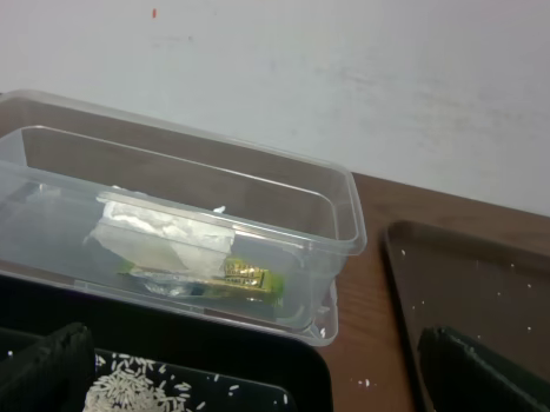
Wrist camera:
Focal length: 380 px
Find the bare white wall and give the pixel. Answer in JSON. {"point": [349, 67]}
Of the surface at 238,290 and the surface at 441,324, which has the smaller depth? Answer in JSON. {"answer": "surface at 238,290"}
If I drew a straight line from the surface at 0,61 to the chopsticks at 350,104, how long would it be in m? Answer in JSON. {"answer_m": null}
